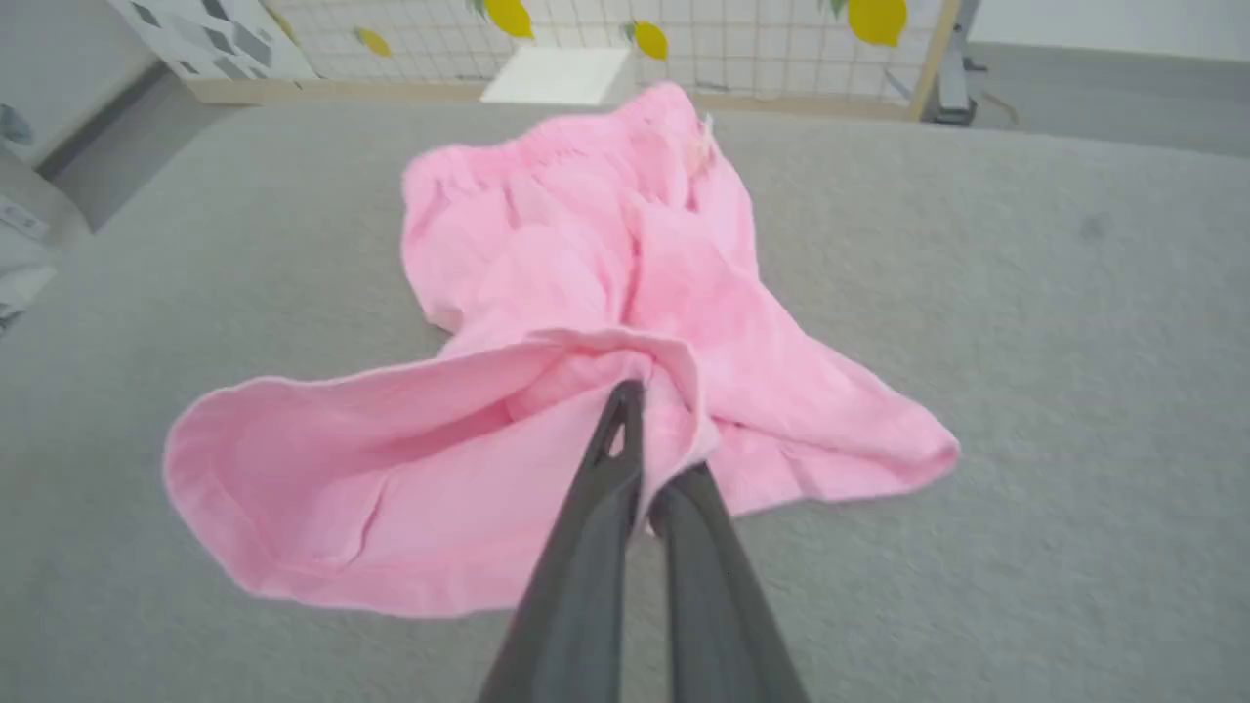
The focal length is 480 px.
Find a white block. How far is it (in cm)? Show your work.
Pixel: (549, 76)
Endpoints: (498, 74), (633, 77)
Apparent span = sqrt((633 - 498)^2 + (77 - 74)^2) = 135 px
Physical span ≈ 24.5 cm
Distance from the camera = focal length * physical span / apparent span = 480 * 24.5 / 135 = 87.1 cm
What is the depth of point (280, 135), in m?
0.438
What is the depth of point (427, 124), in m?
0.399
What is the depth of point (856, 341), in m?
0.225
